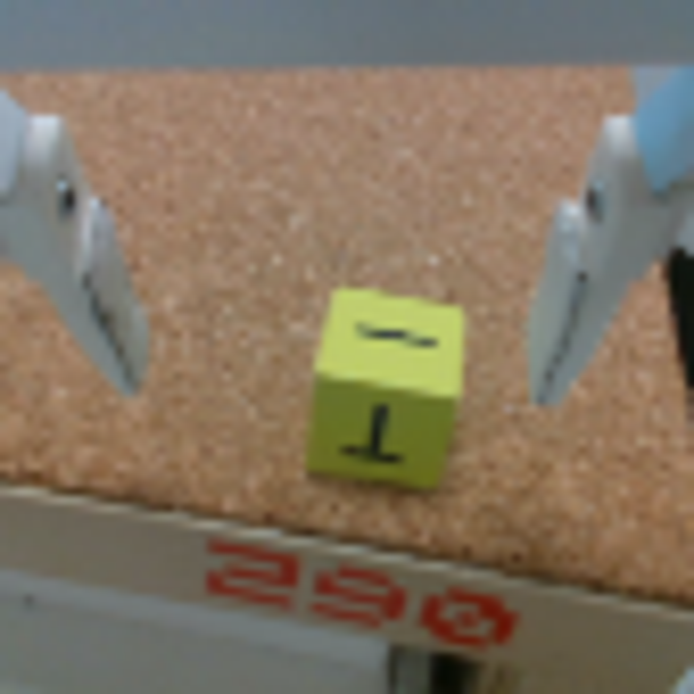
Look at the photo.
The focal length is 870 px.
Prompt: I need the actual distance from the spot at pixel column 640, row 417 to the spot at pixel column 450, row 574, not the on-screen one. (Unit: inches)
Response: 3.0 in

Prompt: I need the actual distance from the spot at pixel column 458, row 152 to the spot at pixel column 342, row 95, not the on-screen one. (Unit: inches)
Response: 2.5 in

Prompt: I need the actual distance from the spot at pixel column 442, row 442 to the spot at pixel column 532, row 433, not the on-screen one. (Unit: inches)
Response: 1.6 in

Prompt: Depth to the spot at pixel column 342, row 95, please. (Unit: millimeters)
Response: 377 mm

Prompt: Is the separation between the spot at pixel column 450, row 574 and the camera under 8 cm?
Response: no

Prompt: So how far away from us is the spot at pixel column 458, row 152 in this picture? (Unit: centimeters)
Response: 34.9 cm

